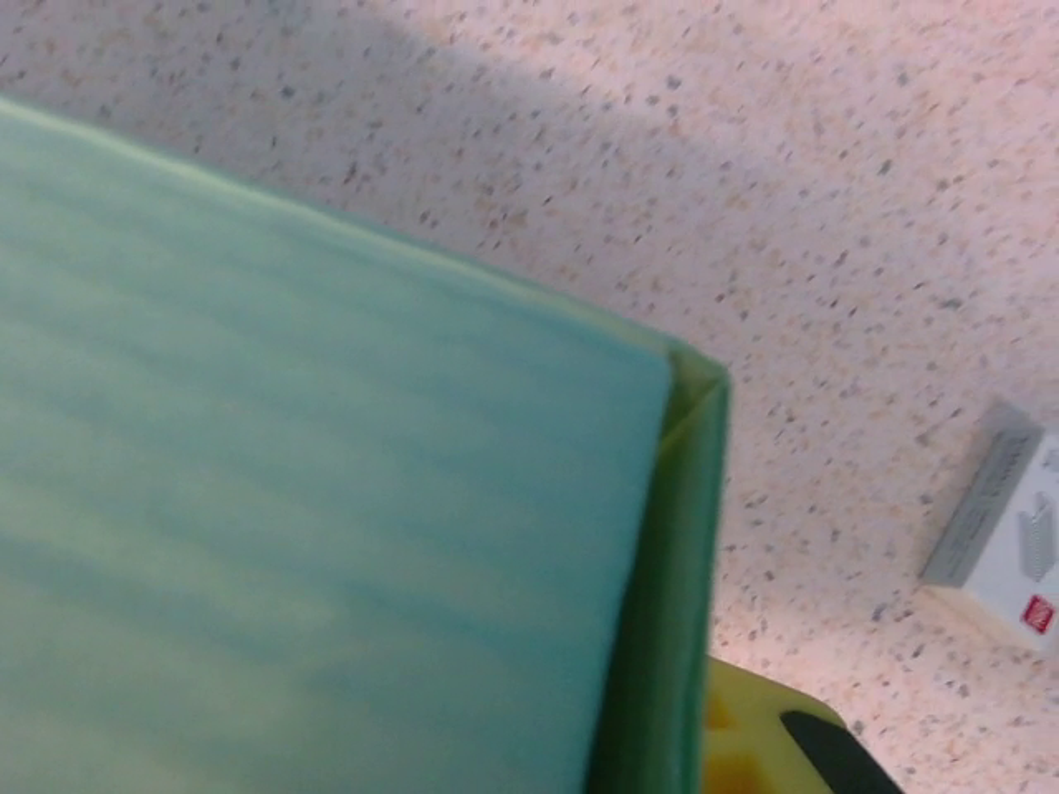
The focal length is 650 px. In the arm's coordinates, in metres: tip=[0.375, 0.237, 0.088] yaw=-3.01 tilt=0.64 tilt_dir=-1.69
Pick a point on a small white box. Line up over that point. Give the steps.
Small white box: pixel (1006, 538)
Going straight down, the gripper lands at: (489, 583)
Gap right in the picture ~ 0.139 m
Gap up in the picture ~ 0.010 m
Picture right, in the arm's axes = (cos(yaw), sin(yaw)) = (cos(-3.01), sin(-3.01)) = (-0.991, -0.131)
Picture up, in the arm's axes = (-sin(yaw), cos(yaw)) = (0.131, -0.991)
Move = gap right * picture right + gap up * picture up = 0.139 * (-0.991, -0.131) + 0.010 * (0.131, -0.991) = (-0.136, -0.028) m
New position = tip + move = (0.375, 0.237) + (-0.136, -0.028) = (0.239, 0.209) m
Length of the move = sqrt((-0.136)**2 + (-0.028)**2) = 0.139 m
Lined up before the move (within 0.02 m)? 0.139 >= 0.02, so no
